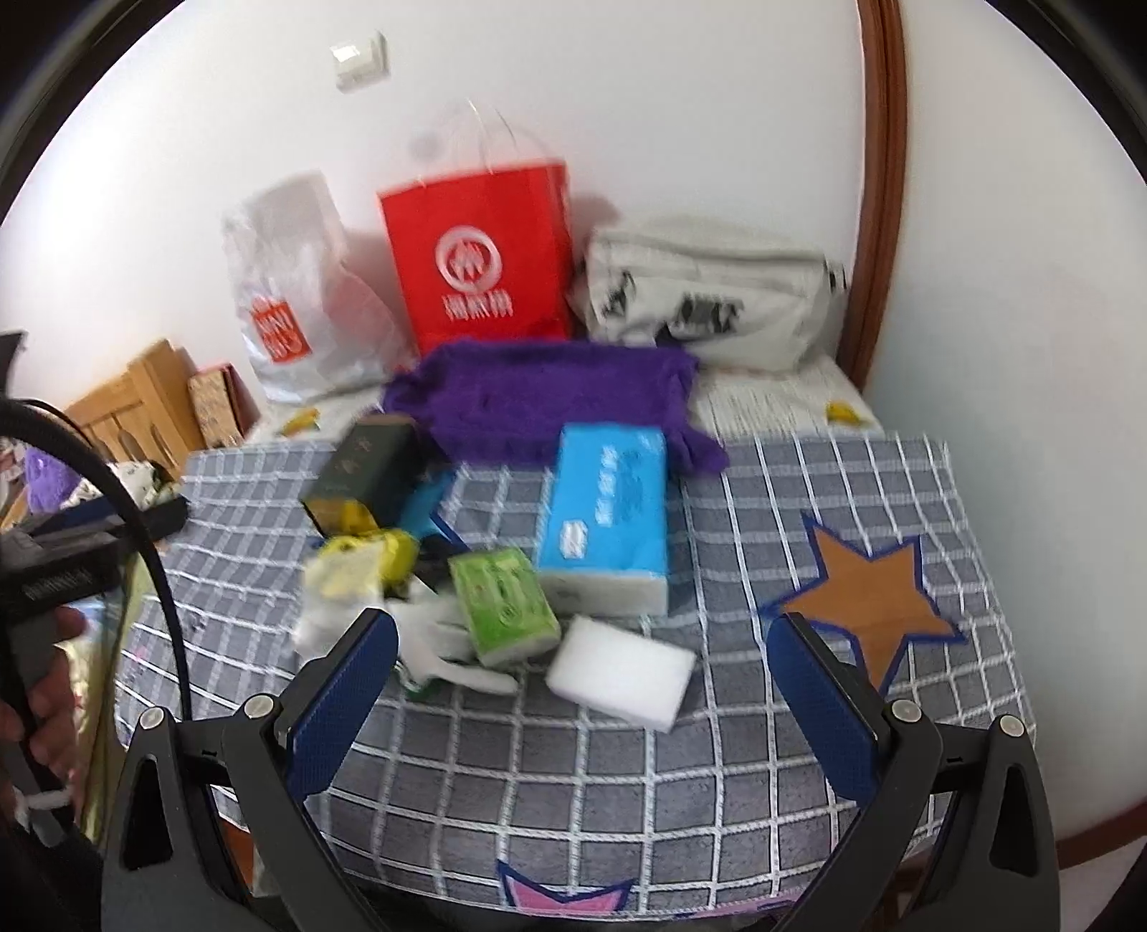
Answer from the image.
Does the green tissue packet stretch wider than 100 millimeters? no
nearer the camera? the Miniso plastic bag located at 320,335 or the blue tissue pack the blue tissue pack
